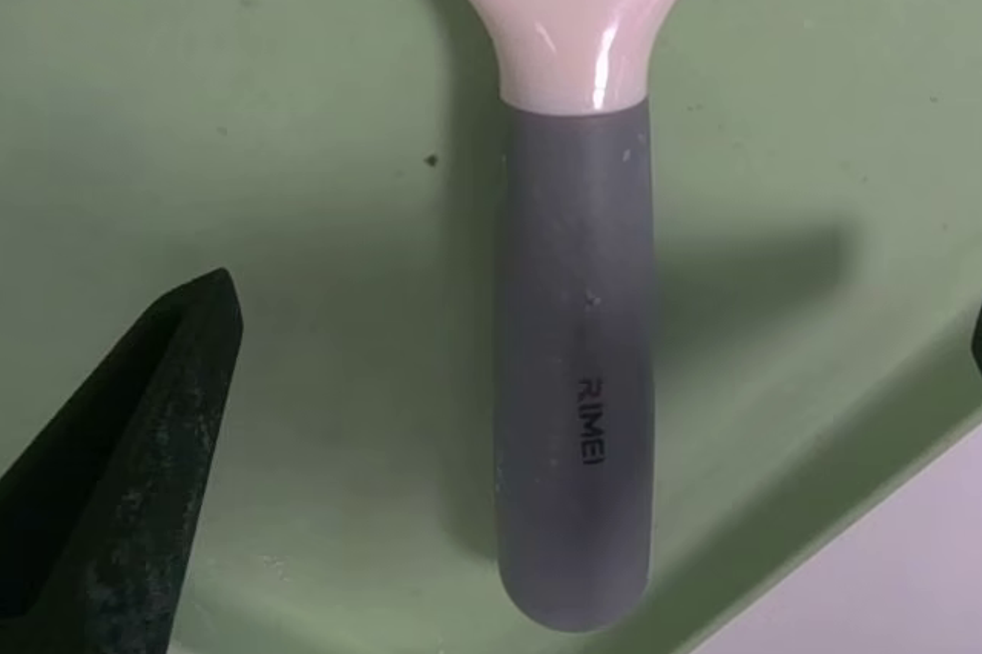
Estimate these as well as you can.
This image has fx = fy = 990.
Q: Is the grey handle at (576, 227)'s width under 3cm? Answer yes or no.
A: Yes.
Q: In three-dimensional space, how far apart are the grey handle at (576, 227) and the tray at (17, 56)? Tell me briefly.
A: Around 6.8cm.
